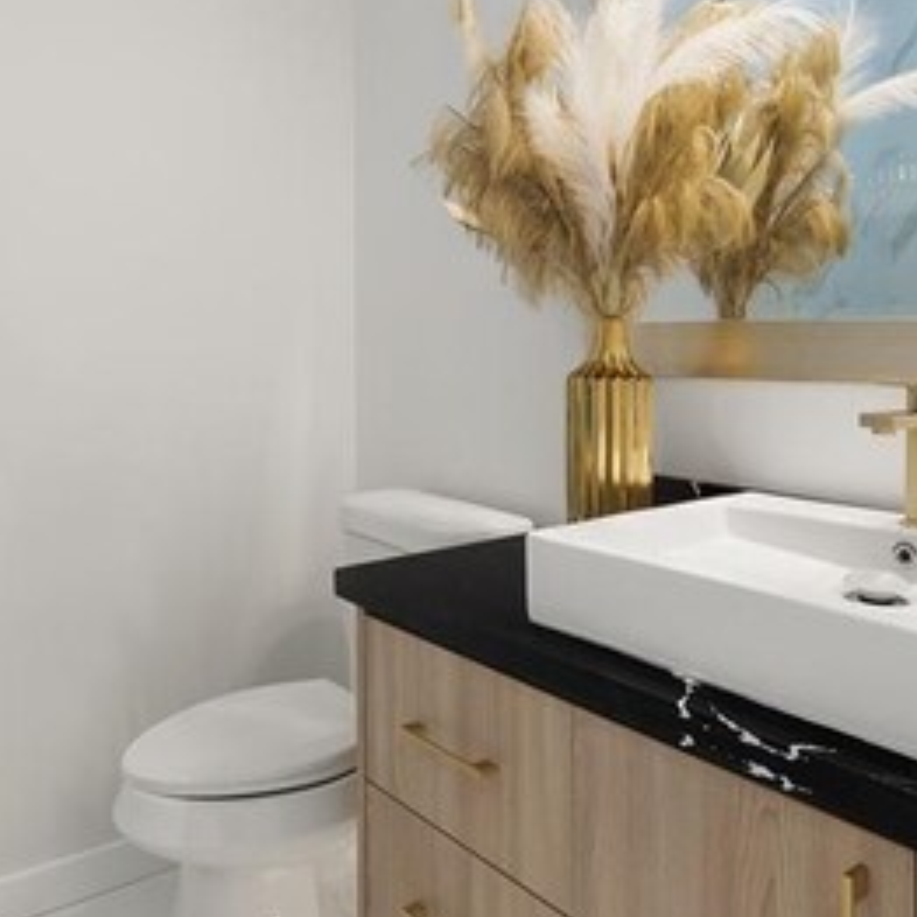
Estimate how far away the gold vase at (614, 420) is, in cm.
139.1
